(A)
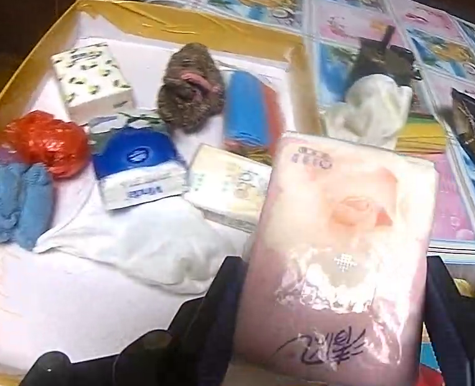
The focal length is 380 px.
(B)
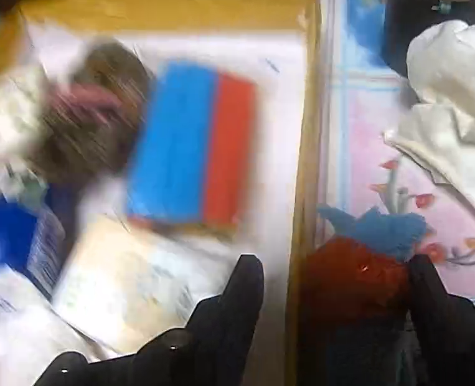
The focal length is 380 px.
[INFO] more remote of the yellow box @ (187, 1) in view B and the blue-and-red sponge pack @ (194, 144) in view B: The yellow box
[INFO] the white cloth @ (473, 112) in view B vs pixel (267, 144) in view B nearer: The white cloth @ (473, 112) in view B
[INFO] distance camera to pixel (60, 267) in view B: 15.3 centimeters
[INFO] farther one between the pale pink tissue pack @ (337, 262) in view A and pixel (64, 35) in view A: Pixel (64, 35) in view A
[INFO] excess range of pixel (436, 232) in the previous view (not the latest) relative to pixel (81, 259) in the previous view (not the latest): 6.0 centimeters
